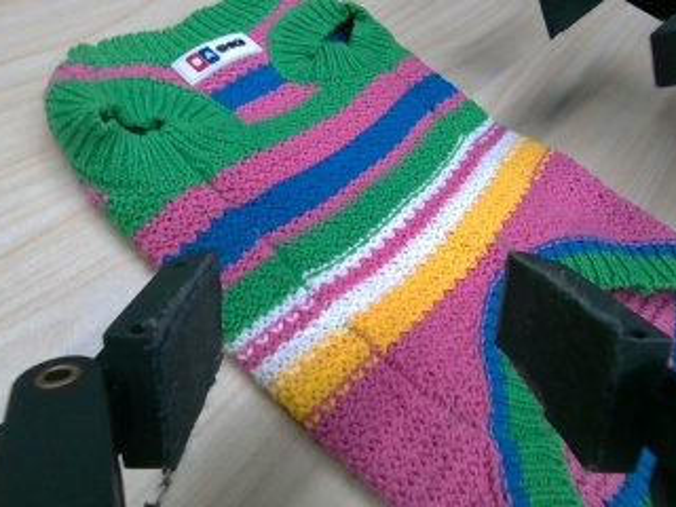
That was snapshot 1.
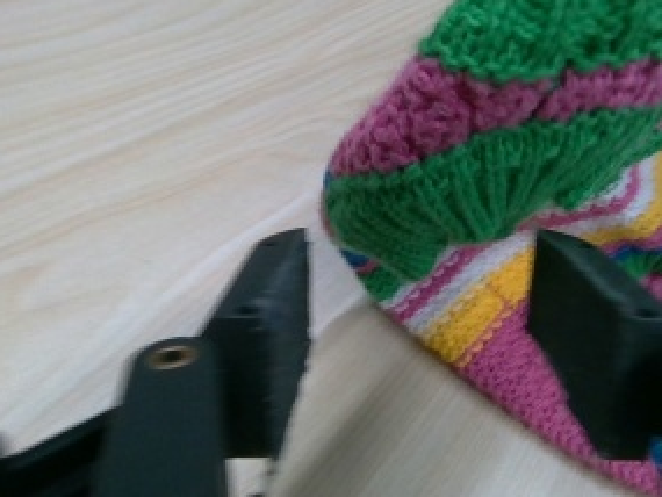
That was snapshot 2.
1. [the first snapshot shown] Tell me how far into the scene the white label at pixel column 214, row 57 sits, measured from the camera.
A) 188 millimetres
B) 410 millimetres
A
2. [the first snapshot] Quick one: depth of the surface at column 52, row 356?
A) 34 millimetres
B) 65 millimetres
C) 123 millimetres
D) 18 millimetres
C
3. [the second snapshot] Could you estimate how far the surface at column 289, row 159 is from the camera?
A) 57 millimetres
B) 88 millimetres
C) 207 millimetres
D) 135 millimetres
C
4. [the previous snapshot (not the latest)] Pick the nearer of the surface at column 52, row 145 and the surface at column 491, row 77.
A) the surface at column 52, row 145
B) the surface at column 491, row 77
A
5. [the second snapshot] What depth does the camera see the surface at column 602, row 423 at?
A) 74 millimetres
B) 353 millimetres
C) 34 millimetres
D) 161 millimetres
A
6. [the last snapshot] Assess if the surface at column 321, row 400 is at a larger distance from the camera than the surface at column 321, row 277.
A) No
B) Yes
A
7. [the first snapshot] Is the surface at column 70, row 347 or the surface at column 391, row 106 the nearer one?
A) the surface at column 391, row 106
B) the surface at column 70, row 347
B
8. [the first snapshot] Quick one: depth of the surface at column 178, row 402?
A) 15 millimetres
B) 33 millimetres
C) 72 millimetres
C
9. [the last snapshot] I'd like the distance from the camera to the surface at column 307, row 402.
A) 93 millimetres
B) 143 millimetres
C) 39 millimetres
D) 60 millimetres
B
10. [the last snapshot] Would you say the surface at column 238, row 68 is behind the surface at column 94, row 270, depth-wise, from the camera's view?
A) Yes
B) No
A
